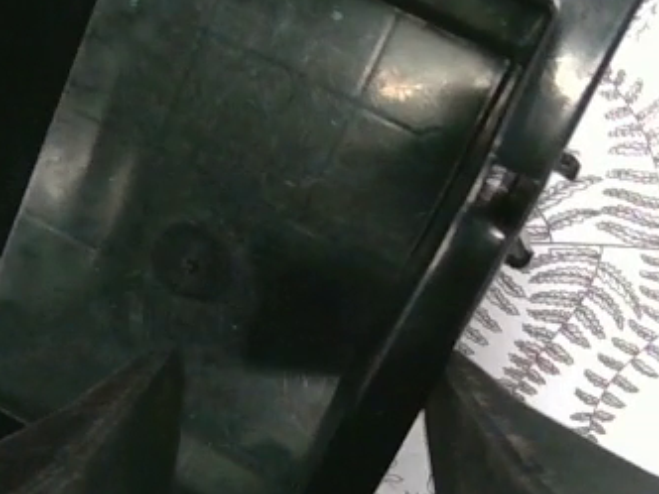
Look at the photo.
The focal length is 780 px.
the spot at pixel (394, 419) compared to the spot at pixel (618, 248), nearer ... the spot at pixel (394, 419)
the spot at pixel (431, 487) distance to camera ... 20 cm
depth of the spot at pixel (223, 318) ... 20 cm
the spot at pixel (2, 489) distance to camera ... 8 cm
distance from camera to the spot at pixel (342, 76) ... 18 cm
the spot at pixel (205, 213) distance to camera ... 19 cm
